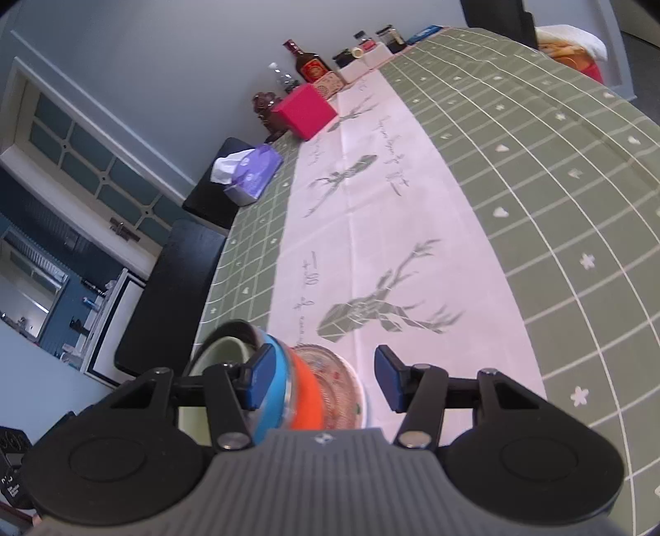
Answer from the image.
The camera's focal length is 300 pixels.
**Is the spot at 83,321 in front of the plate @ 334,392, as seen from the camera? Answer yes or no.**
no

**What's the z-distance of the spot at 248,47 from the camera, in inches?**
roughly 33.6 in

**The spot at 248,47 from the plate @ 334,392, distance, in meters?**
roughly 1.134 m

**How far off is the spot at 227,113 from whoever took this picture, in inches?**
roughly 41.7 in

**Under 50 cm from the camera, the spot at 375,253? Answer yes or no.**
yes

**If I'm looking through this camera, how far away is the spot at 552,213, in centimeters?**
roughly 22.2 cm

